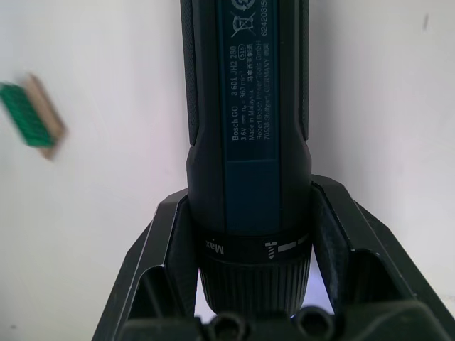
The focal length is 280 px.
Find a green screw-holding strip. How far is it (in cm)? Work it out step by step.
Position in the image: (35, 134)
Edges: (5, 84), (42, 146)
Apparent size = sqrt((42 - 5)^2 + (146 - 84)^2) = 72 px
Physical size ≈ 4.3 cm
Depth = focal length * physical size / apparent size = 280 * 4.3 / 72 = 16.7 cm
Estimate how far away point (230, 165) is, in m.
0.069
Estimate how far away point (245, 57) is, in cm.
6.4
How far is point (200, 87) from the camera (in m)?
0.069
